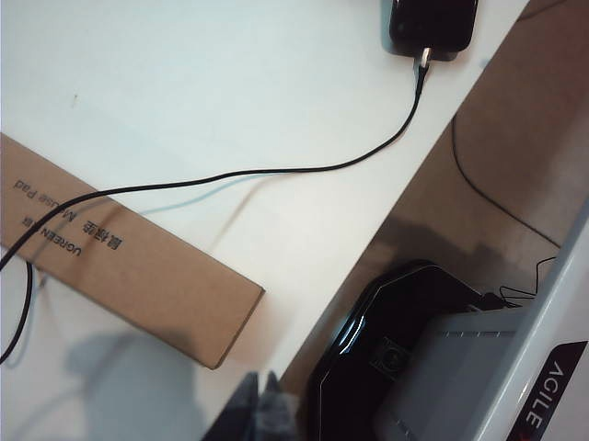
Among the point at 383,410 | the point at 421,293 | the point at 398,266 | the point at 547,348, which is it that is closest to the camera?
the point at 547,348

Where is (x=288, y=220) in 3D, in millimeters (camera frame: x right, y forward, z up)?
(-13, 381, 1)

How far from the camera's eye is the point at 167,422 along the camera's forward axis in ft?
1.116

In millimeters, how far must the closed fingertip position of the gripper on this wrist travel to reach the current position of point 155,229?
232

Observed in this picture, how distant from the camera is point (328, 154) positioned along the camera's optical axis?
0.396 m

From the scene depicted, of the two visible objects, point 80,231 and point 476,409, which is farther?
point 476,409

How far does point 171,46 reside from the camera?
400mm

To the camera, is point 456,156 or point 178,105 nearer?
point 178,105

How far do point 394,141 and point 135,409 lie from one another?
0.328 m

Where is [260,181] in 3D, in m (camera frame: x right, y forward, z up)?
(-0.038, 0.385, 0.037)

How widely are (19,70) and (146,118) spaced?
0.399 ft

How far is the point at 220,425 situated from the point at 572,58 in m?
1.572

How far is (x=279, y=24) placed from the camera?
0.416m

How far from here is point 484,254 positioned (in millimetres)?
1150

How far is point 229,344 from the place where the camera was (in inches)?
11.61

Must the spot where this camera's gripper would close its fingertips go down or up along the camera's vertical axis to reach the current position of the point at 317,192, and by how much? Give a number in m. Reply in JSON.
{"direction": "up", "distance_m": 0.065}

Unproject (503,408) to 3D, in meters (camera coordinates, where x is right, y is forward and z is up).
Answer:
(0.179, 0.373, -0.166)

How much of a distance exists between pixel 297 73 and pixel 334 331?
0.786 m

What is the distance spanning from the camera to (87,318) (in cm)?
34.8

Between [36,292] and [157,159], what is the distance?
149 millimetres

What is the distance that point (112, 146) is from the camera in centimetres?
37.6

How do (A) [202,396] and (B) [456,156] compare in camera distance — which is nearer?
(A) [202,396]

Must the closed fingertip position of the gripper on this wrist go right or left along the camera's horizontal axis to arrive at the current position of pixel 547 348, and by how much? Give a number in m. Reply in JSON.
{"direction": "right", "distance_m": 0.235}

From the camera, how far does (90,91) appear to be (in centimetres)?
38.3

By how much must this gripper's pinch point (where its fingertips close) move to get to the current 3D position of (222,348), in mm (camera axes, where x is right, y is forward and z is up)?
(-47, 198, -51)

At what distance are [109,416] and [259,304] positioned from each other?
0.147 m

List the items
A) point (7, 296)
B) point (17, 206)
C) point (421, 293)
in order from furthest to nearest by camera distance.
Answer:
point (421, 293), point (7, 296), point (17, 206)
